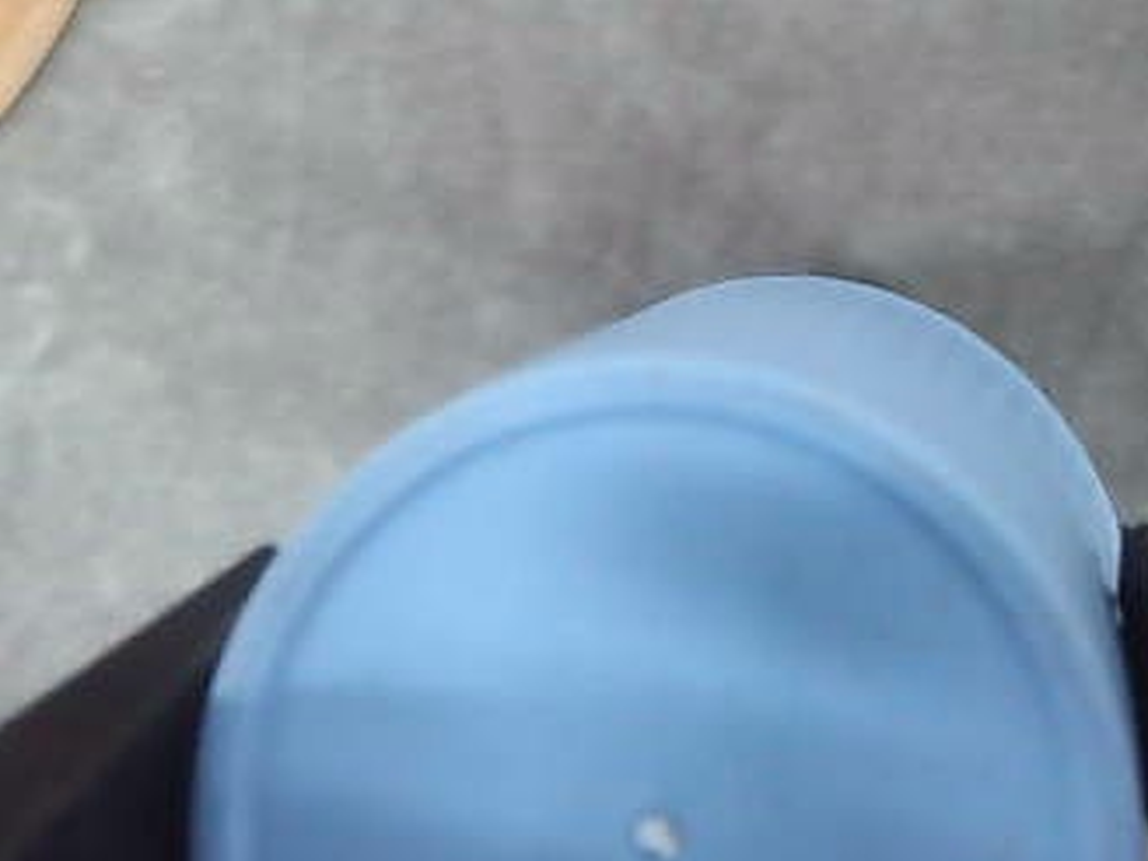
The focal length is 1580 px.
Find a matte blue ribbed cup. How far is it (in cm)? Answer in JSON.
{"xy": [673, 719], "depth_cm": 9.4}
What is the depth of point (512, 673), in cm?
9.6
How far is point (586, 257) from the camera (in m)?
0.207
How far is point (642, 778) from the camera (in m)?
0.094
